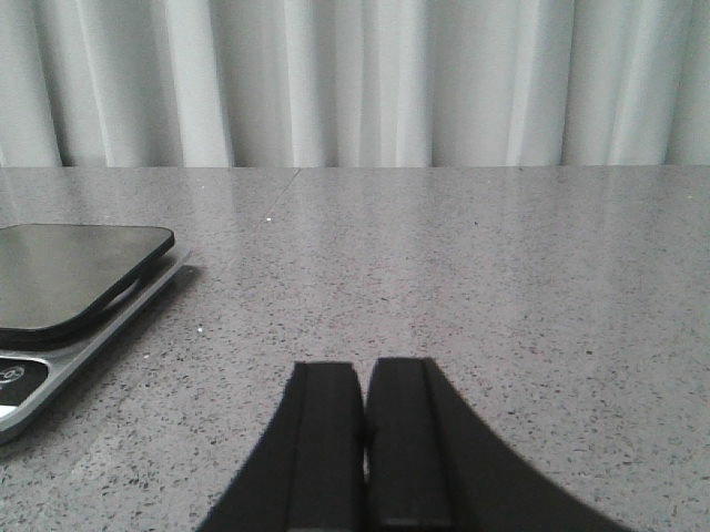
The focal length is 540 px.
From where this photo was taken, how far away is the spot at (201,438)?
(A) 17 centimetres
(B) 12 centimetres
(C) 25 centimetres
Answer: C
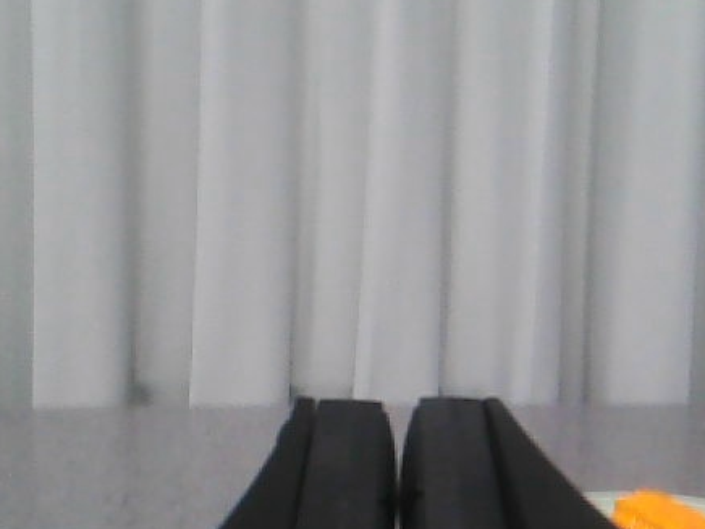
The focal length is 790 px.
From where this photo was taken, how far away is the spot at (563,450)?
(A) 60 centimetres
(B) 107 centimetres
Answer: A
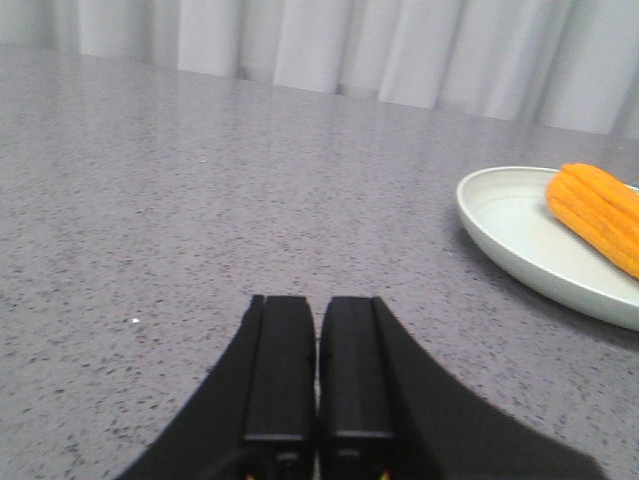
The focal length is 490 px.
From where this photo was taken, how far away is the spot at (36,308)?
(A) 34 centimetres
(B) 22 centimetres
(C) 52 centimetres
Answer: B
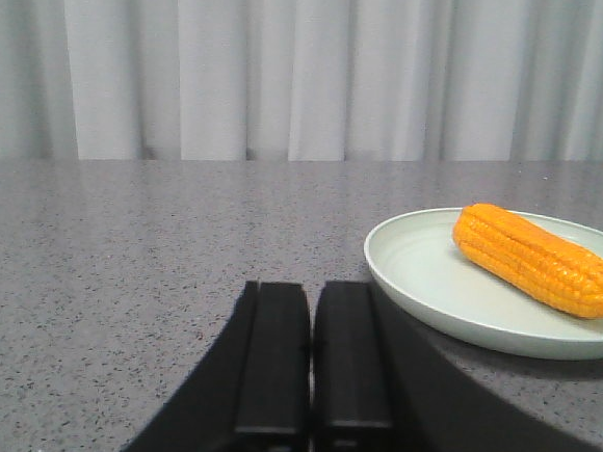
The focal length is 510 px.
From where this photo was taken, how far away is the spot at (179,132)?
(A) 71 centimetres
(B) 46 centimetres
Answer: A
